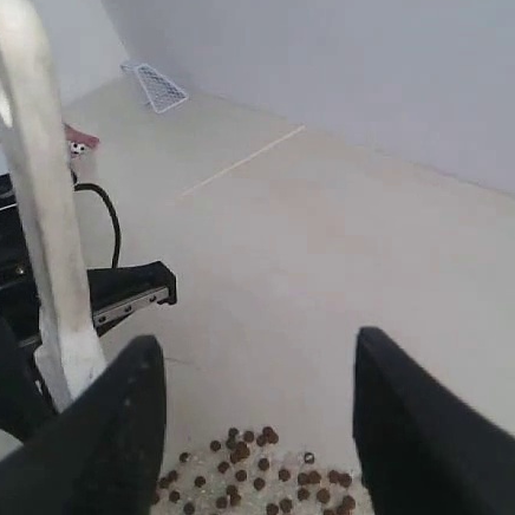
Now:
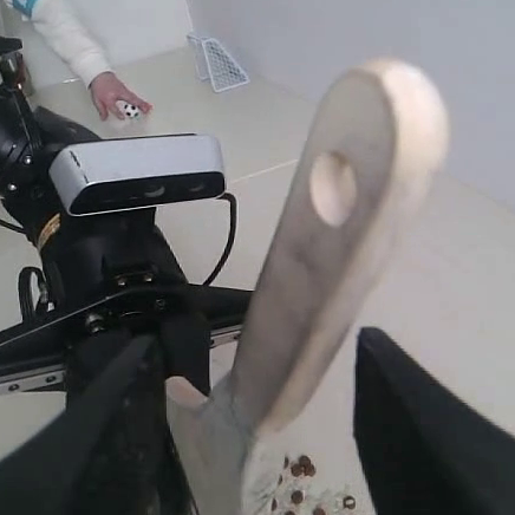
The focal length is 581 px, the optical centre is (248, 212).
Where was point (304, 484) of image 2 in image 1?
[269, 452]
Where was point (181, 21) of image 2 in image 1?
[115, 53]
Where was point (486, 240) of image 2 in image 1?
[411, 201]
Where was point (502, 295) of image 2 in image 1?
[428, 248]
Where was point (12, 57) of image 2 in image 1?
out of view
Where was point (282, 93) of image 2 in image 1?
[219, 103]
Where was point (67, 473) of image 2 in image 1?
on the gripper
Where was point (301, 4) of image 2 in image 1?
[216, 16]
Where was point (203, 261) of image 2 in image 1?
hidden
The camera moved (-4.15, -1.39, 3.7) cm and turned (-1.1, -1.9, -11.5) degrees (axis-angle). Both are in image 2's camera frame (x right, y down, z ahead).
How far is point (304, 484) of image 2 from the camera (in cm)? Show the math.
Same point in image 1: (269, 452)
Lens distortion: small
Without the rotation = (269, 452) rotated by (1.1, 1.9, 11.5) degrees = (241, 440)
Disparity in x = 241 − 304 = -63 px
Pixels from centre = 241 − 248 = -7 px
Depth = (focal length × move right − pixels from centre × move ahead) / disparity = (581 × (-4.15) − (-7) × 3.7) / (-63) = (-2411.15 − (-25.9)) / (-63) = -2385.25 / (-63) = 37.9 cm
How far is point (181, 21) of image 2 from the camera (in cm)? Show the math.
Same point in image 1: (115, 53)
Lens distortion: small
Without the rotation = (115, 53) rotated by (1.1, 1.9, 11.5) degrees = (170, 21)
Disparity in x = 170 − 181 = -11 px
Pixels from centre = 170 − 248 = -78 px
Depth = (focal length × move right − pixels from centre × move ahead) / disparity = (581 × (-4.15) − (-78) × 3.7) / (-11) = (-2411.15 − (-288.6)) / (-11) = -2122.55 / (-11) = 193.0 cm
